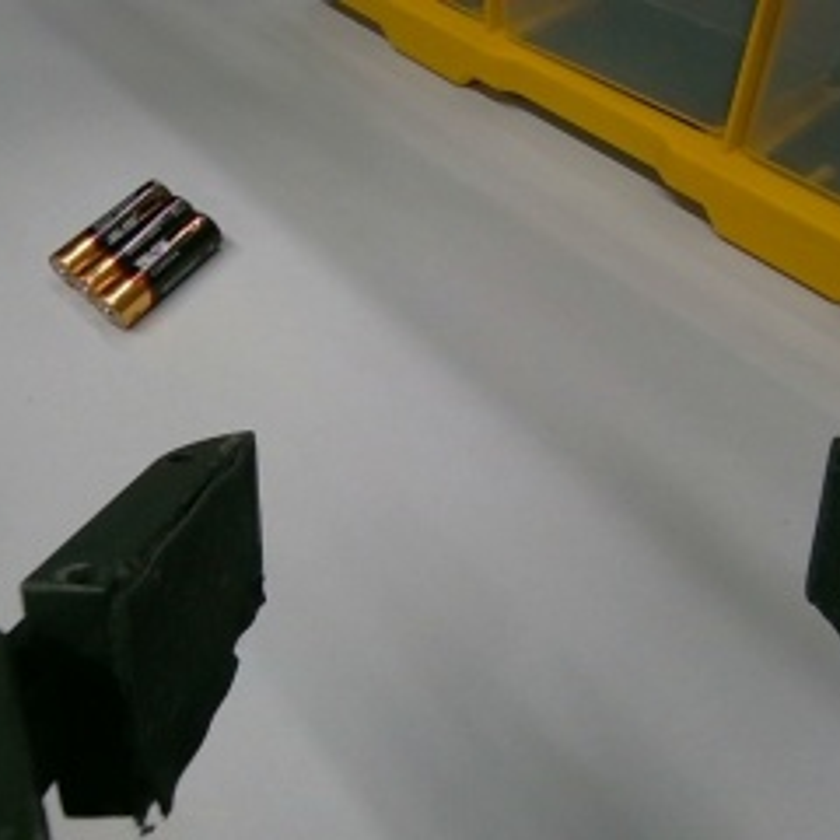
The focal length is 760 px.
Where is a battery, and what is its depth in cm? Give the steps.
Location: (180, 250)
Edges: (108, 316), (212, 221)
Size in pixels = sqrt((212 - 108)^2 + (316 - 221)^2) = 141 px
Actual size ≈ 4.9 cm
Depth = focal length * actual size / size in pixels = 760 * 4.9 / 141 = 26.4 cm
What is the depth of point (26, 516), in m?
0.214
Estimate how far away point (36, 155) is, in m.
0.322
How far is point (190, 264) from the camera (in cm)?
26.5
